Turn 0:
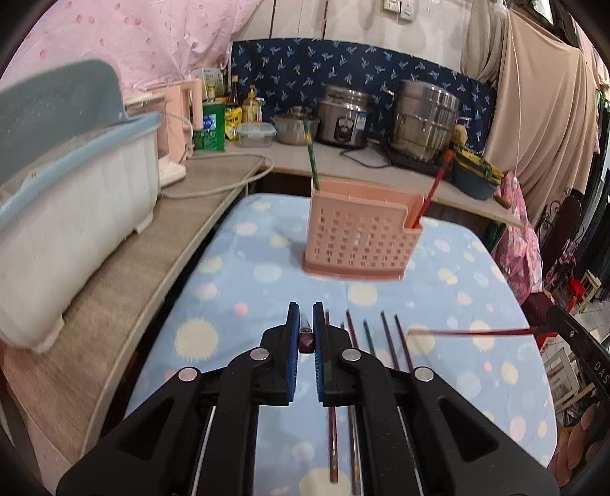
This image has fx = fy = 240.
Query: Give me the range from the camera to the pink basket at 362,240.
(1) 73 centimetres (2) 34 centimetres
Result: (2)
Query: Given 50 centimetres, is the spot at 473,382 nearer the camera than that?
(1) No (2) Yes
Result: (2)
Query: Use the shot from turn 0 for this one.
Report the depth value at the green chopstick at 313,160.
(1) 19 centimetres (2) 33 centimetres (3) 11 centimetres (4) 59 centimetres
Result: (2)
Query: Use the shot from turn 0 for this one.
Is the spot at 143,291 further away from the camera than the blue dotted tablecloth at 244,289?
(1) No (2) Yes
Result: (1)
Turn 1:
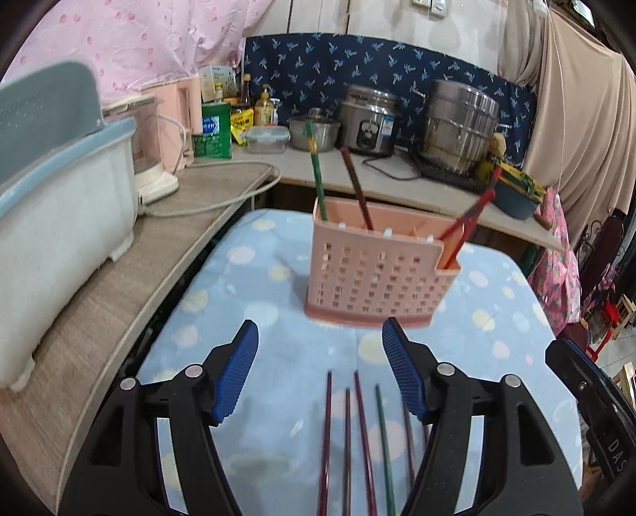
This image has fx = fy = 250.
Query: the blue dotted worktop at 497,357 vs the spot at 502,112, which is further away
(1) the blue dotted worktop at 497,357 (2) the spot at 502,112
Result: (2)
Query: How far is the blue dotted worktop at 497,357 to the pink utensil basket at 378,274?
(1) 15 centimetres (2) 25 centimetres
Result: (2)
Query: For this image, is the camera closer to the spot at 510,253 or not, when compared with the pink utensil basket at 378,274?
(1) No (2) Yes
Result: (1)
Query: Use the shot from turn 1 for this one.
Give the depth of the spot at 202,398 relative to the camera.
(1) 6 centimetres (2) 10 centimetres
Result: (1)
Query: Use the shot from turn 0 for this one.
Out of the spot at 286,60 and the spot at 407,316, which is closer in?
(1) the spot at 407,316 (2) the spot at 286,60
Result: (1)
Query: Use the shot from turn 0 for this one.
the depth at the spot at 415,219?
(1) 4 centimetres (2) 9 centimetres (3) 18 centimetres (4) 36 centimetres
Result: (4)
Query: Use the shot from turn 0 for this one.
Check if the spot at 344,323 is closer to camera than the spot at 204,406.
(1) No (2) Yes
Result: (1)
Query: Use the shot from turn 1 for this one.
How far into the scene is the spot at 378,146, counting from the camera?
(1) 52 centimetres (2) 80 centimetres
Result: (2)
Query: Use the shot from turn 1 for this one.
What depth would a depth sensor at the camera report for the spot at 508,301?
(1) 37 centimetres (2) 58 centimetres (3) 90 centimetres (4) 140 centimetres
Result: (1)
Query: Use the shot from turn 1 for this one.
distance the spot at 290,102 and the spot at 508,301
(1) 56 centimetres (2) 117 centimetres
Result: (2)
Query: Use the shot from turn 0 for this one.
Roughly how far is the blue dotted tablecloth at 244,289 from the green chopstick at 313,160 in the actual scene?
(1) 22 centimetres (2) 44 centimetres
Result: (1)
